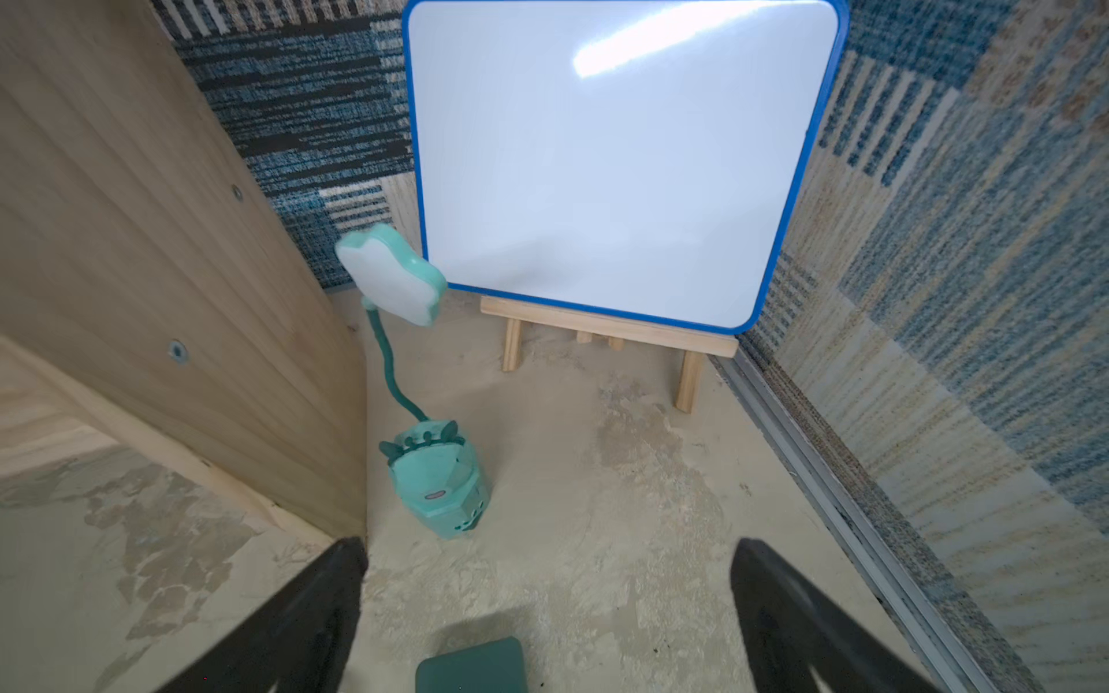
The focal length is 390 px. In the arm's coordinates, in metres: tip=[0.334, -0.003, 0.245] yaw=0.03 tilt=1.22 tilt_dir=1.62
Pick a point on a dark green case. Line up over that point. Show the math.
Dark green case: at (473, 666)
Going straight down, the gripper lands at: (566, 674)
Gap right in the picture ≈ -0.060 m
Gap up in the picture ≈ 0.001 m
Picture right, in the arm's axes = (cos(yaw), sin(yaw)) = (cos(0.03), sin(0.03)) = (1.000, 0.030)
Picture up, in the arm's axes = (-sin(yaw), cos(yaw)) = (-0.030, 1.000)
Move = gap right × picture right + gap up × picture up = -0.060 × (1.000, 0.030) + 0.001 × (-0.030, 1.000) = (-0.060, -0.001) m
Target = tip + move = (0.334, -0.003) + (-0.060, -0.001) = (0.274, -0.004) m
Length of the move = √((-0.060)² + (-0.001)²) = 0.060 m
Already lined up (within 0.02 m)? 0.060 ≥ 0.02, so no
